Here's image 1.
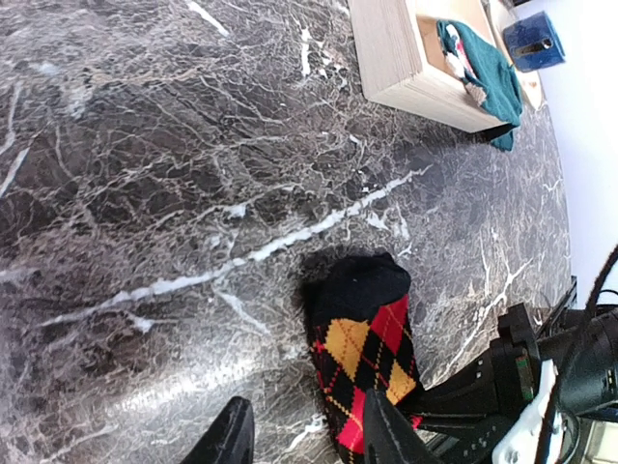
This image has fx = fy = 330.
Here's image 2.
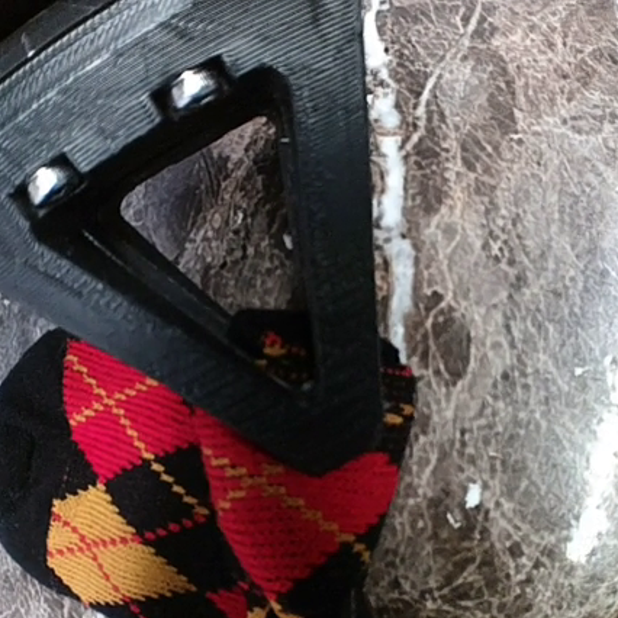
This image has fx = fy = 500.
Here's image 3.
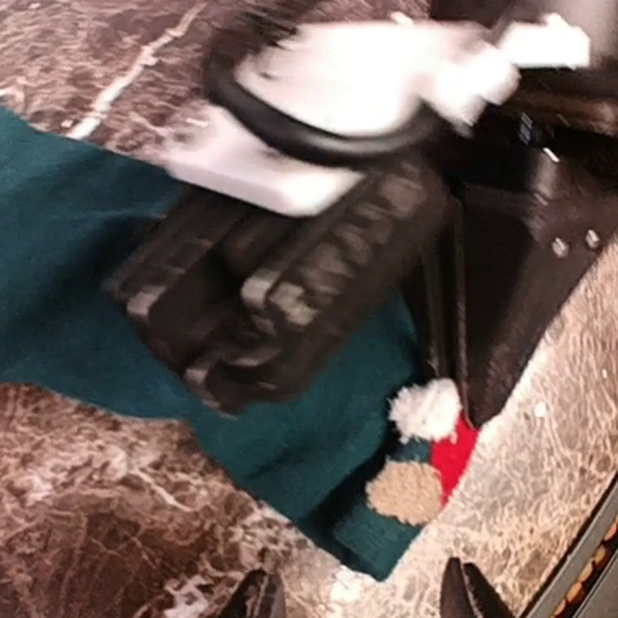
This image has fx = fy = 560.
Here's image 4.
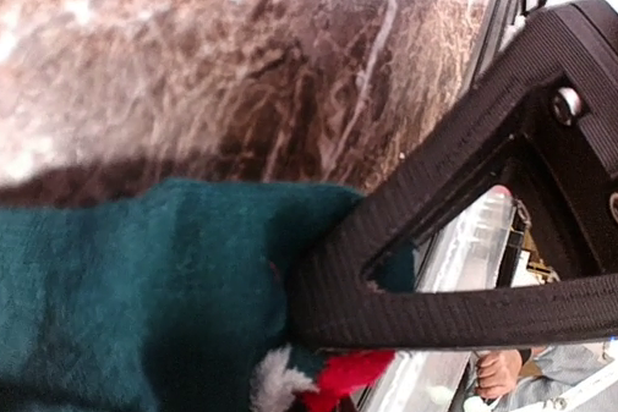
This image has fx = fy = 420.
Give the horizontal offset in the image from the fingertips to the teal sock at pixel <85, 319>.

left: 0.030m

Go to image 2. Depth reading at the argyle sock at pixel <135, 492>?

roughly 0.110m

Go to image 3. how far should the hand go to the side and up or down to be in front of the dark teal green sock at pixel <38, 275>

left: 0.096m; up: 0.028m

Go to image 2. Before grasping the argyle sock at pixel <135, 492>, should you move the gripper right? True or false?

false

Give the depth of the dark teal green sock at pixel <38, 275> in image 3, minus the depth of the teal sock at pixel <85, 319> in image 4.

0.104m

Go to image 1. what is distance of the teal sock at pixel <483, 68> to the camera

roughly 0.209m

